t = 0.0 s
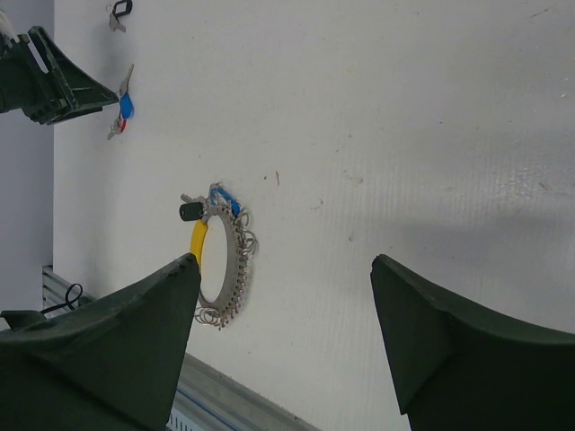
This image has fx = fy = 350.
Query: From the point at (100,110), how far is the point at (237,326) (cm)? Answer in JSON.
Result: {"estimate_cm": 39.9}
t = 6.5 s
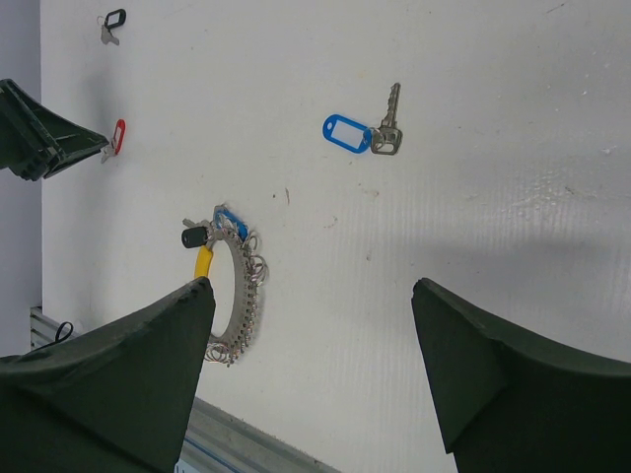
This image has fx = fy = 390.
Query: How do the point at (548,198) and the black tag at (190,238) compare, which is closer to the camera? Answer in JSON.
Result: {"estimate": "point at (548,198)"}
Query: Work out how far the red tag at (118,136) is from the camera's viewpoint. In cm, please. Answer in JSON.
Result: {"estimate_cm": 53.0}
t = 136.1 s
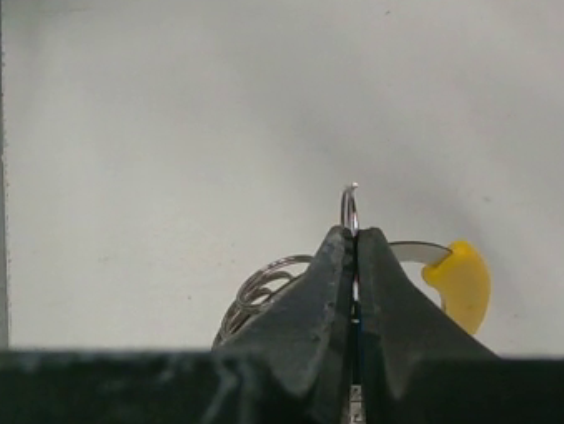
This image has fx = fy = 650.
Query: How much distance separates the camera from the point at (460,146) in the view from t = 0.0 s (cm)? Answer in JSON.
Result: {"estimate_cm": 24.4}
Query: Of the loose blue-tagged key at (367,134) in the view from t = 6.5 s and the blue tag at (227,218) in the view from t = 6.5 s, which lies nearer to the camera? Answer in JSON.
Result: {"estimate": "loose blue-tagged key"}
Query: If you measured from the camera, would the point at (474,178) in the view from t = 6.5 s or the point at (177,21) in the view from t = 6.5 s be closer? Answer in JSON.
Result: {"estimate": "point at (474,178) in the view from t = 6.5 s"}
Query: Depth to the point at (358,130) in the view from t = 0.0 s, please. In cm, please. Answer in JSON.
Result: {"estimate_cm": 29.2}
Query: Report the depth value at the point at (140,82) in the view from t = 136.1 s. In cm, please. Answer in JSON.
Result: {"estimate_cm": 42.1}
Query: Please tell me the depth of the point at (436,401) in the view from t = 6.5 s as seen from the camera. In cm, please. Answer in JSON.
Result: {"estimate_cm": 12.2}
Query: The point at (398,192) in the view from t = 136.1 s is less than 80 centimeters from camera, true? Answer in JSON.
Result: {"estimate": true}
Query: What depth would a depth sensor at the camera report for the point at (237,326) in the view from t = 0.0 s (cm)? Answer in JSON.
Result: {"estimate_cm": 39.3}
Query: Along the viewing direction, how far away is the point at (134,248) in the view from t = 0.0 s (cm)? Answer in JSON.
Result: {"estimate_cm": 52.9}
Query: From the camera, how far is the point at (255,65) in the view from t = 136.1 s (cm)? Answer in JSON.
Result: {"estimate_cm": 43.6}
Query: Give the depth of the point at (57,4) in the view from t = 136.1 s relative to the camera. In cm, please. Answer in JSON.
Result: {"estimate_cm": 47.2}
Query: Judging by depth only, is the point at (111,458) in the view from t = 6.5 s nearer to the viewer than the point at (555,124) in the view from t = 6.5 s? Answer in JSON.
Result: {"estimate": true}
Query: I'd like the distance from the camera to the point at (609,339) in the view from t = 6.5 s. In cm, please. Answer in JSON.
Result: {"estimate_cm": 21.2}
